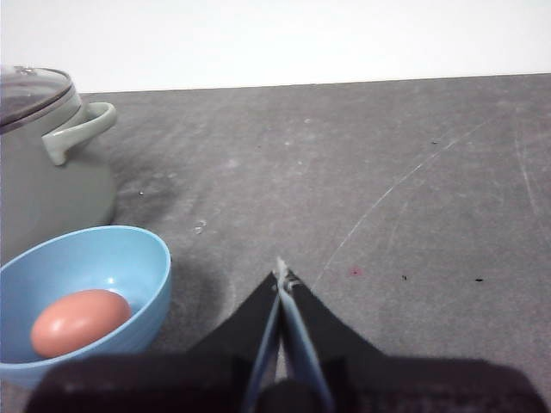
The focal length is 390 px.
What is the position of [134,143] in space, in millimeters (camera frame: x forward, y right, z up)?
(585, -222, 93)

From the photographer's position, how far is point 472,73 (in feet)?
2.326

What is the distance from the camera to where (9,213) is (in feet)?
0.896

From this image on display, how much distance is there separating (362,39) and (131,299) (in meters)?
0.615

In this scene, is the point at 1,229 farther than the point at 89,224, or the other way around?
the point at 89,224

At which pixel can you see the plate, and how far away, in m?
(148,259), 0.287 m

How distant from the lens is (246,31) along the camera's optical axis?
28.82 inches

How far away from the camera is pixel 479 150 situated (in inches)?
18.36

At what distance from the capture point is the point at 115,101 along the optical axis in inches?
30.76

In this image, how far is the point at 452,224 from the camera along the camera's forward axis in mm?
352

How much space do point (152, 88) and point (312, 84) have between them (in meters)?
0.338

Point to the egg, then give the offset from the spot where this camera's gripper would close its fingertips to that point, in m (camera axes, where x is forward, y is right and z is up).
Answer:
(79, 322), offset (0.106, -0.124, -0.046)

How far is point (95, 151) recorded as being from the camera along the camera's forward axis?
33.7 centimetres

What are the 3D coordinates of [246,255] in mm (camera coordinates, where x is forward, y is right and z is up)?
(343, -32, -44)

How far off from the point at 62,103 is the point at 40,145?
44mm

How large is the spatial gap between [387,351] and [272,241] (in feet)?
0.473

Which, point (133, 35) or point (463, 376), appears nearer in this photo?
point (463, 376)

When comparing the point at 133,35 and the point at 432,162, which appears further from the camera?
the point at 133,35

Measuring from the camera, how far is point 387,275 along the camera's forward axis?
0.305 meters
